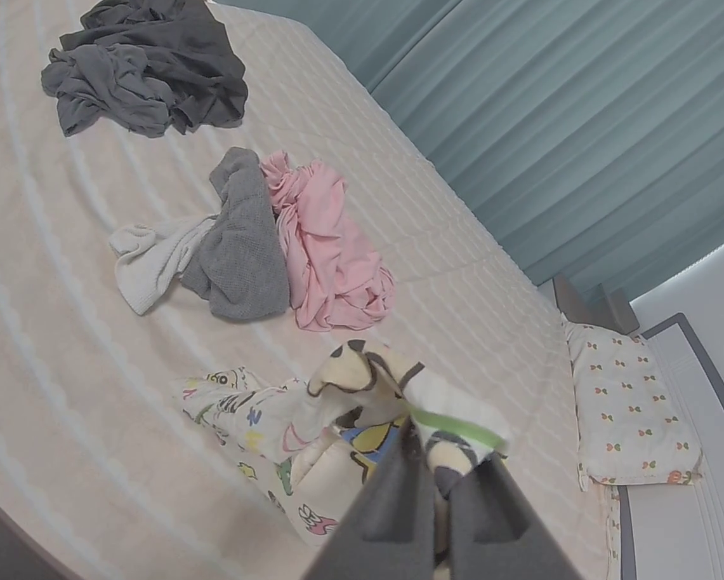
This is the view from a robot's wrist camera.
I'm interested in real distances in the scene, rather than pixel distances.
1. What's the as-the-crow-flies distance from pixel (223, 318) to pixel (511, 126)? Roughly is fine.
Around 53 in
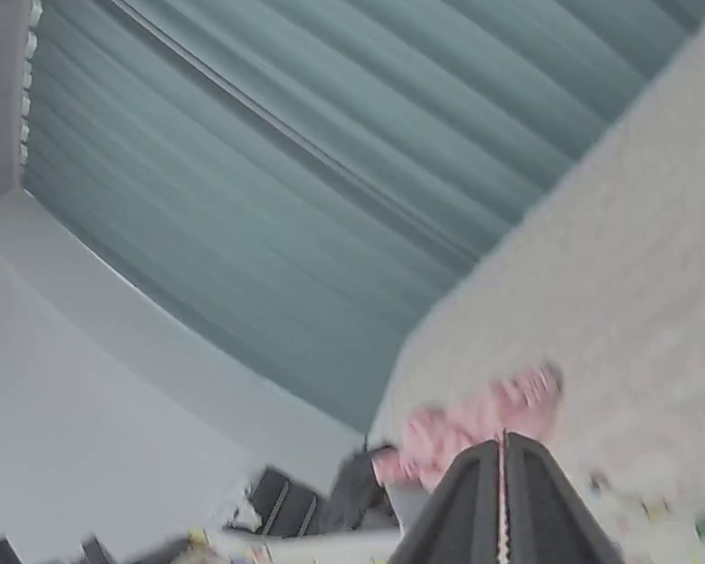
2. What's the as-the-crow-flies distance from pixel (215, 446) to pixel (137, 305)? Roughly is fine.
Around 37 in
